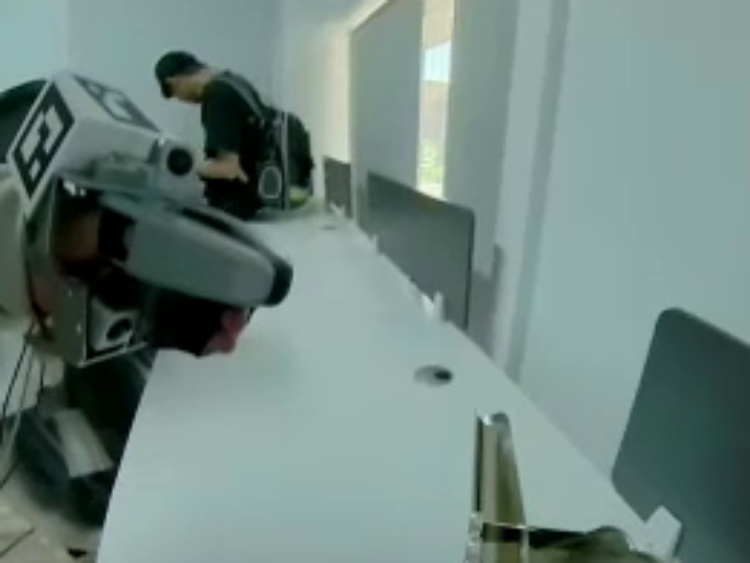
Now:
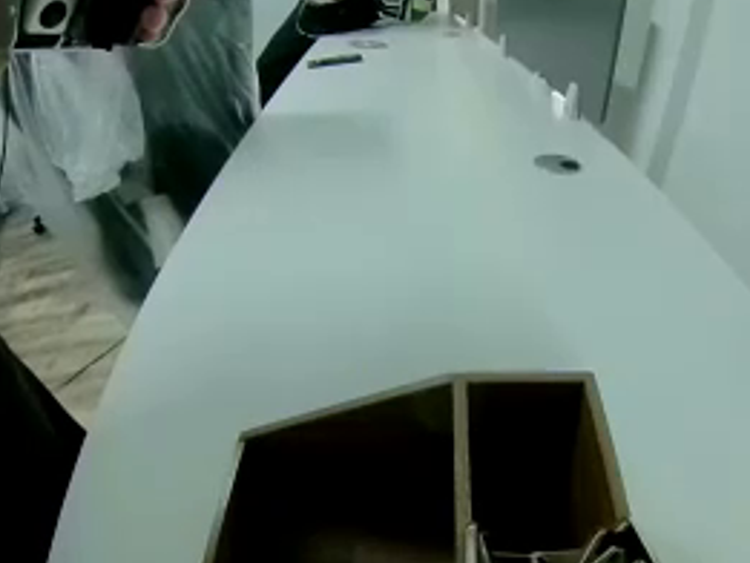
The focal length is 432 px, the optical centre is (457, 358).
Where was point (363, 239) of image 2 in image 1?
[284, 476]
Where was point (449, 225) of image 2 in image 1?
[353, 453]
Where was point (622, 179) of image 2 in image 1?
[487, 381]
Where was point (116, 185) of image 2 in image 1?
[34, 403]
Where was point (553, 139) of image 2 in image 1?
[427, 348]
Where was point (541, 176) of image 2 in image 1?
[422, 388]
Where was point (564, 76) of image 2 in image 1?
[431, 281]
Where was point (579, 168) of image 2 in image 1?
[451, 376]
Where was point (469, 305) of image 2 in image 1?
[381, 530]
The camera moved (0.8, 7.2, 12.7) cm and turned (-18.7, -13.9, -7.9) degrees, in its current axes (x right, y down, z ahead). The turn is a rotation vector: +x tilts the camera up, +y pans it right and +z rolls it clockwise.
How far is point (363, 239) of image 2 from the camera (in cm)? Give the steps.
In image 1: (284, 476)
Lens distortion: too large to triangulate
Depth by eye ≈ 43.9 cm
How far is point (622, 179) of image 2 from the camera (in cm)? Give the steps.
In image 1: (487, 381)
Lens distortion: too large to triangulate
Depth by eye ≈ 55.3 cm
